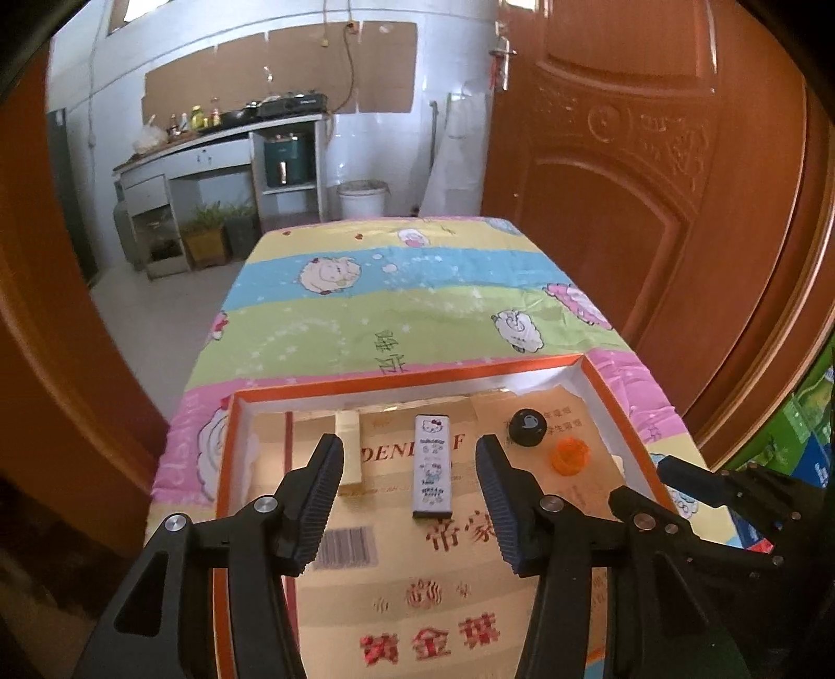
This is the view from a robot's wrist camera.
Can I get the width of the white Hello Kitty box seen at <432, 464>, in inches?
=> approx. 1 in
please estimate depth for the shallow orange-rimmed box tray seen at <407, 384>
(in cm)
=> approx. 24 cm
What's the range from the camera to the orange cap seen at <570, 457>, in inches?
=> approx. 8 in
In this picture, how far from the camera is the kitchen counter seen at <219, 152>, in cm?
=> approx. 110 cm
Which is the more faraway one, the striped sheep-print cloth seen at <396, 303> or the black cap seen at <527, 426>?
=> the striped sheep-print cloth
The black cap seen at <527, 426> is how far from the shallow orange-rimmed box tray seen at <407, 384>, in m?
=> approx. 0.10 m
